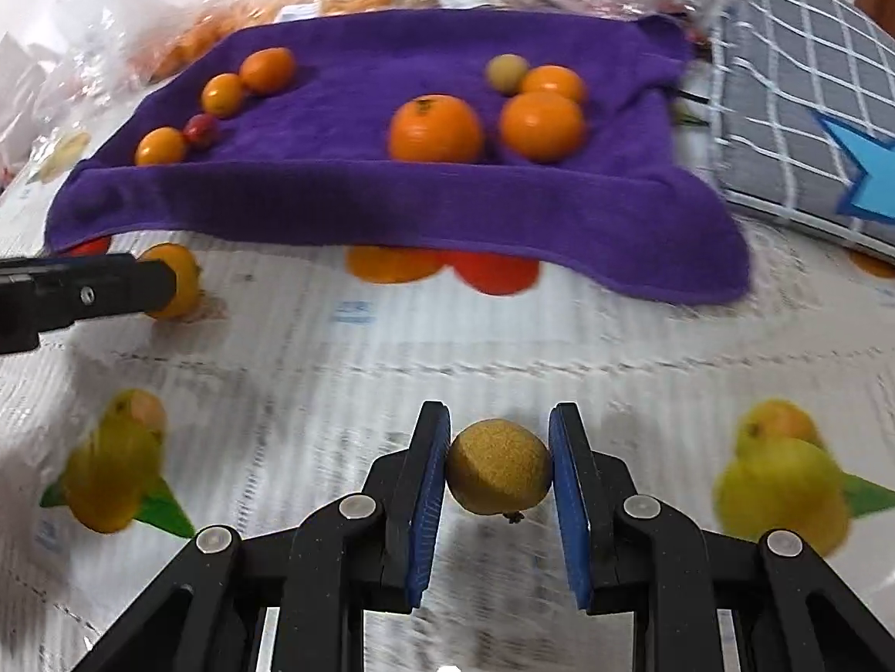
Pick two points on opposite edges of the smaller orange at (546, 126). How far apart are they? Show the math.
Physical size ~ 4.2 cm
Opposite edges: (499, 126), (585, 126)
Apparent size = 585 - 499 = 86 px
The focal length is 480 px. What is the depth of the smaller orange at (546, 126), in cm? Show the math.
Distance from the camera = focal length * physical size / apparent size = 480 * 4.2 / 86 = 23.4 cm
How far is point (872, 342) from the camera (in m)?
0.162
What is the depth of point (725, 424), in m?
0.146
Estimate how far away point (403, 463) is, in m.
0.090
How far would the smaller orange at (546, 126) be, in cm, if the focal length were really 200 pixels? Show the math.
Distance from the camera = focal length * physical size / apparent size = 200 * 4.2 / 86 = 9.8 cm
